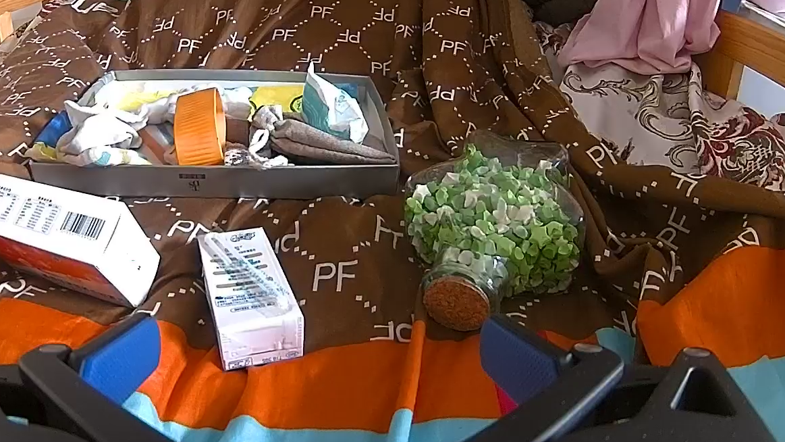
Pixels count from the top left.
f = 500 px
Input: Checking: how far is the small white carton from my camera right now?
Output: 307mm.
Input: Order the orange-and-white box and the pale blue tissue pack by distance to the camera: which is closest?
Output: I'd say the orange-and-white box.
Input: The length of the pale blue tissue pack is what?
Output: 74mm or so.
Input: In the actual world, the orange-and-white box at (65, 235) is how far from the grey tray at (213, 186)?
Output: ~165mm
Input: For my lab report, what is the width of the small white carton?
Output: It's about 53mm across.
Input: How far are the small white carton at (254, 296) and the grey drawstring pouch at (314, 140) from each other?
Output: It's about 179mm.
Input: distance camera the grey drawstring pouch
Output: Close to 443mm.
